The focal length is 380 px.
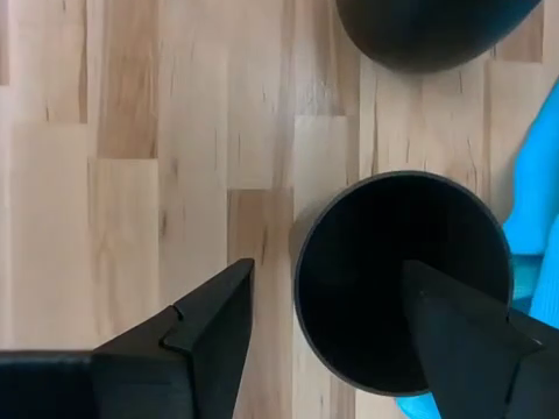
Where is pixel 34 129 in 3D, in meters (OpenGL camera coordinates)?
(-0.155, 0.050, -0.246)

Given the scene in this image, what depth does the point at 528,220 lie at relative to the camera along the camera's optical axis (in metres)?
0.238

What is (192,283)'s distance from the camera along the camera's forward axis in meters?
0.253

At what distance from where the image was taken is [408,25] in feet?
0.577

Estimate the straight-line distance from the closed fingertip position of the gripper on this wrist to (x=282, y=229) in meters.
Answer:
0.147

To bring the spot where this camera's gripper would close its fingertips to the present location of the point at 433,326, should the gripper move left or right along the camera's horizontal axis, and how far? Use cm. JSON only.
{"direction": "right", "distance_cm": 1.9}

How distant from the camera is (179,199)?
9.88 inches

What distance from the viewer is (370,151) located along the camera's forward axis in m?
0.256

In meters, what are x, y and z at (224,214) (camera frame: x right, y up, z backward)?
(-0.036, -0.004, -0.253)

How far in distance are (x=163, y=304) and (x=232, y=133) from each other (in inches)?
4.79

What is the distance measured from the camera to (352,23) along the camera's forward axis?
0.698ft

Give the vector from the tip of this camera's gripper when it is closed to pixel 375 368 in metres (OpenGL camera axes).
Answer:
(0.019, -0.038, -0.026)

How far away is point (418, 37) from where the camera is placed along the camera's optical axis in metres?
0.180

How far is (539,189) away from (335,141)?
0.463 ft

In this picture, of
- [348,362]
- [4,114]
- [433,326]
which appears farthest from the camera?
[4,114]

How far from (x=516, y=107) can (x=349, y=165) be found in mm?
129

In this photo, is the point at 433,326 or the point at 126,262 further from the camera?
the point at 126,262

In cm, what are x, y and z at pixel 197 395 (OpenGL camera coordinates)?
(-1.3, -3.0, -6.2)

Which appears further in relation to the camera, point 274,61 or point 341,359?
point 274,61

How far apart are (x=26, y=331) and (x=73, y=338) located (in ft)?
0.097

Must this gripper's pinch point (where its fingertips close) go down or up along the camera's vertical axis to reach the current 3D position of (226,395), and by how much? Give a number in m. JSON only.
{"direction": "down", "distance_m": 0.019}

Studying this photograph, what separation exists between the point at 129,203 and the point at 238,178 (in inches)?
2.81

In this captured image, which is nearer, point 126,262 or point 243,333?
point 243,333

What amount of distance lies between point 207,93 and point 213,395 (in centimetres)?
21.4

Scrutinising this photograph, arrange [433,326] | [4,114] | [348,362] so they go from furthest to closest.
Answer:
[4,114]
[348,362]
[433,326]

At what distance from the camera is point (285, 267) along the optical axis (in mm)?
255

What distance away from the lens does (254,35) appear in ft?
0.820
